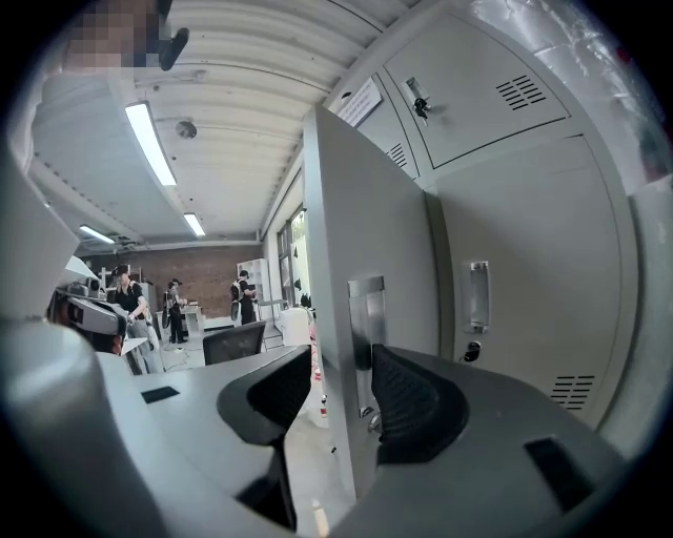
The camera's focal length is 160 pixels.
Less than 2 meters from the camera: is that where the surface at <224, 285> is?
nope
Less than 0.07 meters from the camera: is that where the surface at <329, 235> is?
nope
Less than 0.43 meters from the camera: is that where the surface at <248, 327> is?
nope
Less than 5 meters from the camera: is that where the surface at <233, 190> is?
yep
